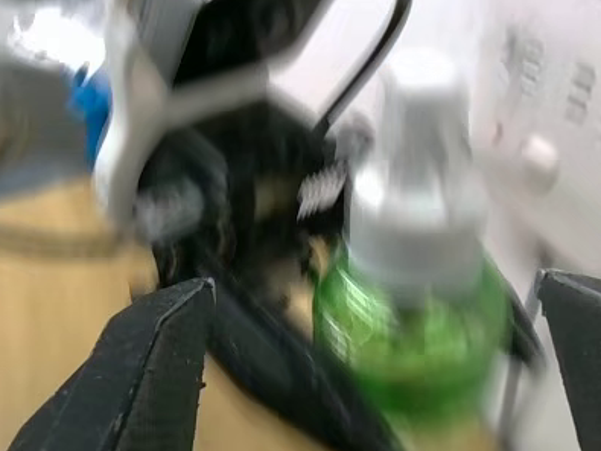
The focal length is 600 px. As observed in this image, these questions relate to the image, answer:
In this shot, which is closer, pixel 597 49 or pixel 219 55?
pixel 219 55

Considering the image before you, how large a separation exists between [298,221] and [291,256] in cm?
1.1

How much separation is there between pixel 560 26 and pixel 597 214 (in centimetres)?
7.1

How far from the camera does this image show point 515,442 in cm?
35.7

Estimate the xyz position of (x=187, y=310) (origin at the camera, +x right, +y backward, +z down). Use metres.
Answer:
(-0.017, -0.089, 0.013)

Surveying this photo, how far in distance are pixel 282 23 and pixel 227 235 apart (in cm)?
6.1

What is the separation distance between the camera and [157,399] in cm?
7.3

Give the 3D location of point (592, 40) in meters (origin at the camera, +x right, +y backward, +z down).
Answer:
(0.101, -0.200, -0.063)

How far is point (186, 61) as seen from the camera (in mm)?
148

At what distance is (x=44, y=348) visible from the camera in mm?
436

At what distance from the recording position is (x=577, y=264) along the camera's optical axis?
24.3cm

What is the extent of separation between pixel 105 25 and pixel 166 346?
0.106m

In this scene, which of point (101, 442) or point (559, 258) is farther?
point (559, 258)

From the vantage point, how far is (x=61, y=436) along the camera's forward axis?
0.209 feet

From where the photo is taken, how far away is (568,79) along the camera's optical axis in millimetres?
215

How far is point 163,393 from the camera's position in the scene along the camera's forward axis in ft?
0.247

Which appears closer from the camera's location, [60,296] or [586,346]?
[586,346]

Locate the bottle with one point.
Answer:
(413, 310)
